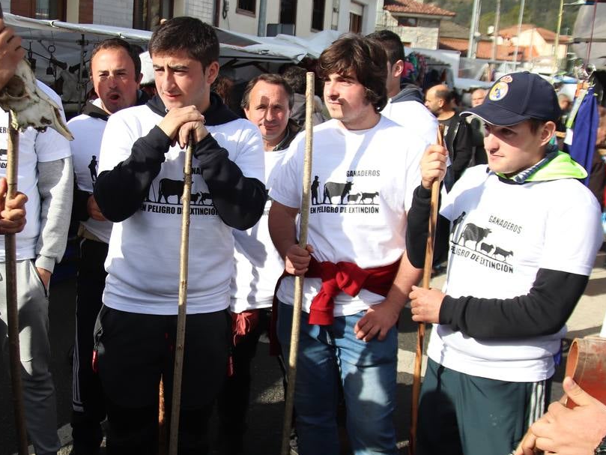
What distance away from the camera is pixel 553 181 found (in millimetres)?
2481

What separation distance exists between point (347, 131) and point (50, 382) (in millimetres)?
1820

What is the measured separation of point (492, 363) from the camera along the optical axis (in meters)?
2.55

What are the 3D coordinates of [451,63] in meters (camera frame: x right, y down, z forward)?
(4.93, -5.51, 24.55)

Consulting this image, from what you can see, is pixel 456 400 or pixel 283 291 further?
pixel 283 291

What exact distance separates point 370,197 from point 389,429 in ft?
3.24

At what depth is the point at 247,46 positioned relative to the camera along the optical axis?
412 inches

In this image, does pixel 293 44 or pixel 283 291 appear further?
pixel 293 44

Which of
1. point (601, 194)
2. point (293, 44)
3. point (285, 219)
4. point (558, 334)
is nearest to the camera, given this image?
point (558, 334)

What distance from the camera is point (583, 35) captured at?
35.3ft

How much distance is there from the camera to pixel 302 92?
18.3 feet

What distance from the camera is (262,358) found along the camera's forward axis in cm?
539

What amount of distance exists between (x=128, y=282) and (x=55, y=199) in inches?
30.0

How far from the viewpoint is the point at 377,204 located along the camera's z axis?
9.95 ft

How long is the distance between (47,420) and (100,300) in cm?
70

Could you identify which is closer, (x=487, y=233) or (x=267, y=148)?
(x=487, y=233)

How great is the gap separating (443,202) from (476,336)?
0.67 m

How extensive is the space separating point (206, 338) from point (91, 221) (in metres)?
1.22

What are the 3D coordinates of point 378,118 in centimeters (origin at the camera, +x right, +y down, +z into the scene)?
(33, -48, 318)

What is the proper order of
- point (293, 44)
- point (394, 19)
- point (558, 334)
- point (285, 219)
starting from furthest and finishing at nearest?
1. point (394, 19)
2. point (293, 44)
3. point (285, 219)
4. point (558, 334)

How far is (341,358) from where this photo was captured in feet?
10.1

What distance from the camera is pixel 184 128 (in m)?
2.61

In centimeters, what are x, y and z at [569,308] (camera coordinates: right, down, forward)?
(87, 27, 240)
